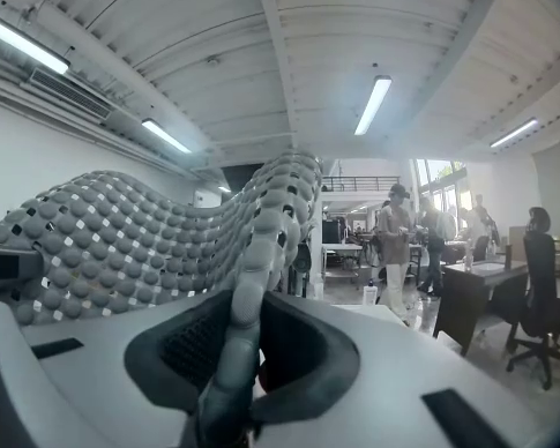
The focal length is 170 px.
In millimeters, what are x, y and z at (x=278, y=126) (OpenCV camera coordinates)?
(21, -1685, 2759)

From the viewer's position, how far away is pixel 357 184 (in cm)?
825.8

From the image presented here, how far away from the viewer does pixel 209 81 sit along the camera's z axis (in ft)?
5.25

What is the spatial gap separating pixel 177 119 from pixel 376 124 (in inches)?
130.81

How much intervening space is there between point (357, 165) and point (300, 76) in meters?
7.41

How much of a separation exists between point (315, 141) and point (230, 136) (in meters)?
1.71

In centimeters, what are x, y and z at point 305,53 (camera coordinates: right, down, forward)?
(34.1, -174.5, 135.0)

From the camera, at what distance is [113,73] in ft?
3.01

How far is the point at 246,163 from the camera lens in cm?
375.8

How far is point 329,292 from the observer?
2.98m

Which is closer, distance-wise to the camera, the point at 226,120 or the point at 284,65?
the point at 284,65

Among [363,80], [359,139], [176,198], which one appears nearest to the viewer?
[363,80]

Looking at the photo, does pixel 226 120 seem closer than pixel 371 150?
Yes

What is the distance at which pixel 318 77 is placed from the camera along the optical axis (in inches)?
67.08

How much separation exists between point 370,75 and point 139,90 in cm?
281.5

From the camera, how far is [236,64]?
1.41 meters

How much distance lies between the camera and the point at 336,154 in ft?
11.75

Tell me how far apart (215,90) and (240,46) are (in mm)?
741

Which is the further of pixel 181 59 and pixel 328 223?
pixel 328 223

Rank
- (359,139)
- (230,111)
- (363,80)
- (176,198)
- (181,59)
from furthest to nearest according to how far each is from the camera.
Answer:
1. (176,198)
2. (359,139)
3. (230,111)
4. (363,80)
5. (181,59)

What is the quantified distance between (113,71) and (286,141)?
3047 mm

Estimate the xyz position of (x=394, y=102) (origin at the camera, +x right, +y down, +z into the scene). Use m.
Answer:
(1.750, -1.708, 2.037)

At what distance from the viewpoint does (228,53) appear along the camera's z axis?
1.26 metres
